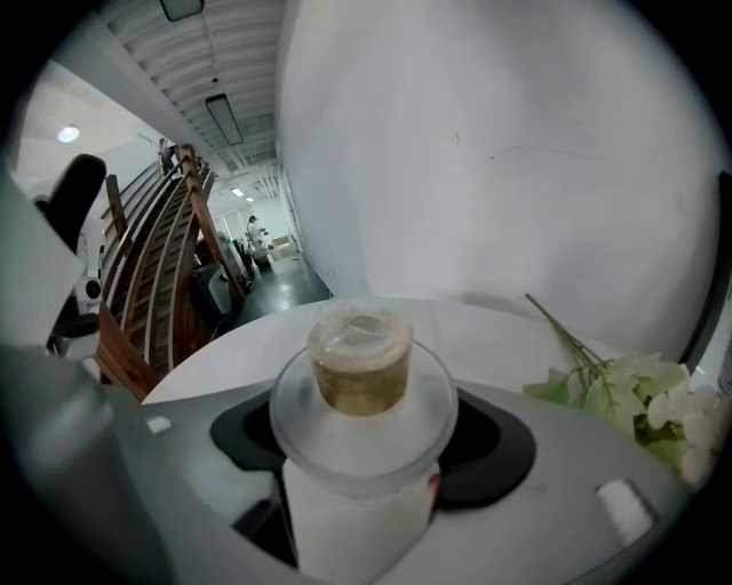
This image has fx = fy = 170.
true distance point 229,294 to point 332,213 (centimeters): 199.9
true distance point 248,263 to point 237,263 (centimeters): 113.9
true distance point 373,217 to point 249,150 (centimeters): 387.9
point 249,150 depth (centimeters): 240.6
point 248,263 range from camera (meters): 3.665
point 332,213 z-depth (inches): 34.4
